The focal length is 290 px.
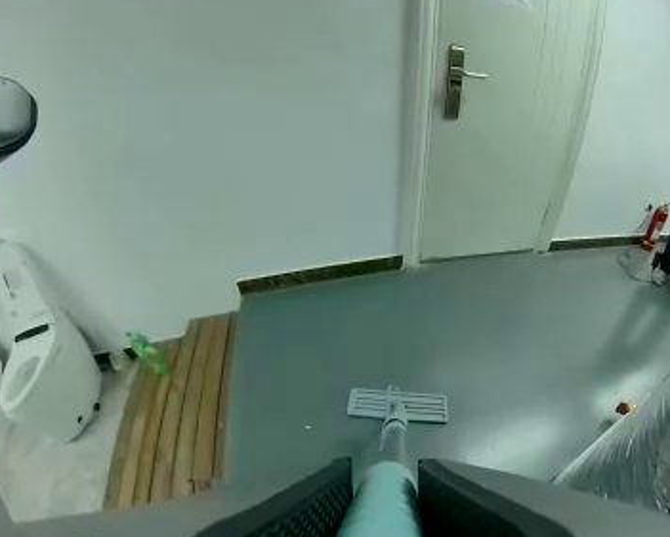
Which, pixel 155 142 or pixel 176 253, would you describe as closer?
pixel 155 142

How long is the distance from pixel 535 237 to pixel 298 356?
1.95m

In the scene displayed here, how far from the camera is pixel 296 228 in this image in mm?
1658

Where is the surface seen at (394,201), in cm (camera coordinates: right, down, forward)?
(33.4, -39.4, 165.3)

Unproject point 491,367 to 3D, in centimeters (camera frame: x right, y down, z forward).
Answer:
(72.6, 45.3, 116.2)

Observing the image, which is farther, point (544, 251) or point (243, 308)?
point (544, 251)

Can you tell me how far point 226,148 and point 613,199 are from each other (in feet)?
9.52

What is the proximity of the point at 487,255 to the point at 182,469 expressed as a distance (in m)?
2.25

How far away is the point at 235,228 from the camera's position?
1596mm

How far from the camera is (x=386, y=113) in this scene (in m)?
1.40

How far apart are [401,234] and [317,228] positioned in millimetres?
518

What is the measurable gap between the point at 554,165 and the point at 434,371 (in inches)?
65.32

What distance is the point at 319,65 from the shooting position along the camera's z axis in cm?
124.5

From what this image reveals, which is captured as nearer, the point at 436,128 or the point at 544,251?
the point at 436,128

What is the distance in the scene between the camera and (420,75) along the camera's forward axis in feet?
4.21

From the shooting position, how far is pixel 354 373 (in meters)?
1.24

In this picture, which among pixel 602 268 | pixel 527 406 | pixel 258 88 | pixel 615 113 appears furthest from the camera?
pixel 602 268

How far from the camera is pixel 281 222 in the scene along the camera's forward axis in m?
1.63

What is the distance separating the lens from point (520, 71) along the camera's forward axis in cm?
130.4

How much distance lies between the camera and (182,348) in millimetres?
1664

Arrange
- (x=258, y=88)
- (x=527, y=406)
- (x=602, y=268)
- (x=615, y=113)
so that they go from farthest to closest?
(x=602, y=268), (x=615, y=113), (x=258, y=88), (x=527, y=406)

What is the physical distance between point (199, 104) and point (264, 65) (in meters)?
0.34

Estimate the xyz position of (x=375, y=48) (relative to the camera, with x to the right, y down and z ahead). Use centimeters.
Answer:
(15.1, -104.4, 122.7)
